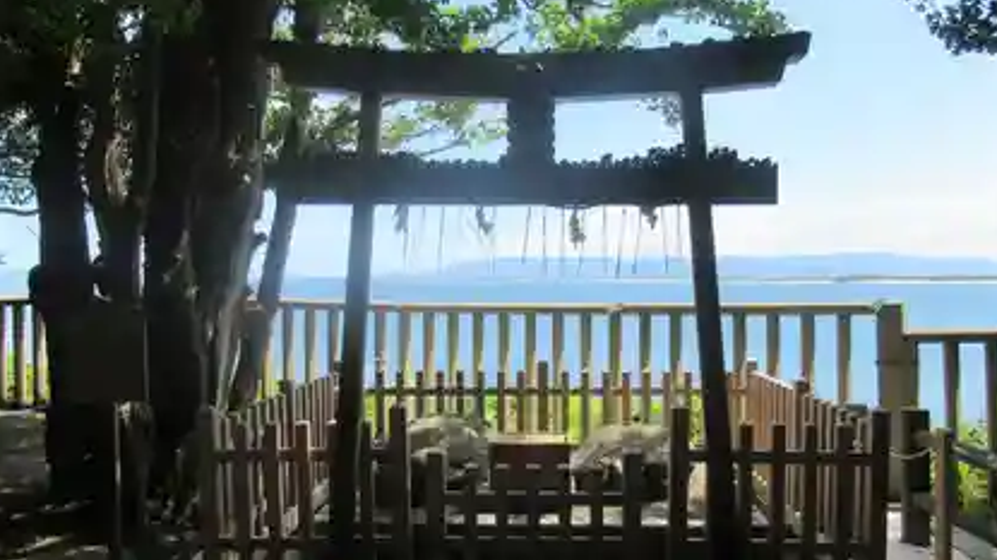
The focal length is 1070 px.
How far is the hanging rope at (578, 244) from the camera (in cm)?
476.2
